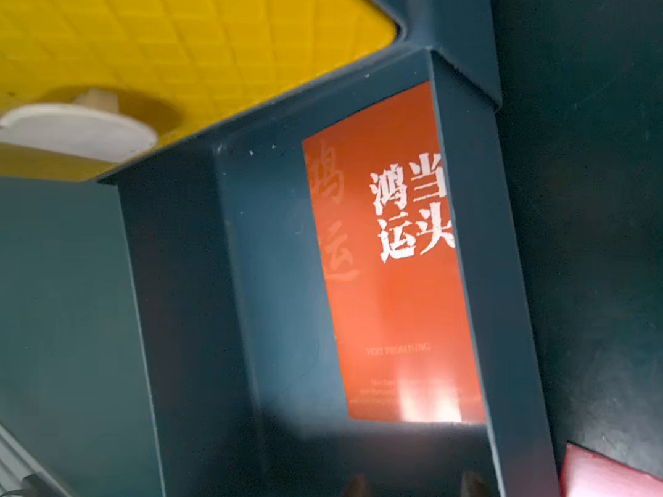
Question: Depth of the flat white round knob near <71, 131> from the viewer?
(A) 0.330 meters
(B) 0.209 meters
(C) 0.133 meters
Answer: C

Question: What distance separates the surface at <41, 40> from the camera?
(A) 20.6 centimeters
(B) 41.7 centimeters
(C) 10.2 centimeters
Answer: C

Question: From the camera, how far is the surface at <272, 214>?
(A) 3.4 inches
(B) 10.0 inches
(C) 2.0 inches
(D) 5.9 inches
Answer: B

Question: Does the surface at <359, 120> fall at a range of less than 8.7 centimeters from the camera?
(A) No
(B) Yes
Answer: A

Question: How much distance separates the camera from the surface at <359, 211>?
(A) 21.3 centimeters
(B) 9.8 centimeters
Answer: A

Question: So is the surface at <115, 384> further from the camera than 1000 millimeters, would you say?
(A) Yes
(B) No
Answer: B

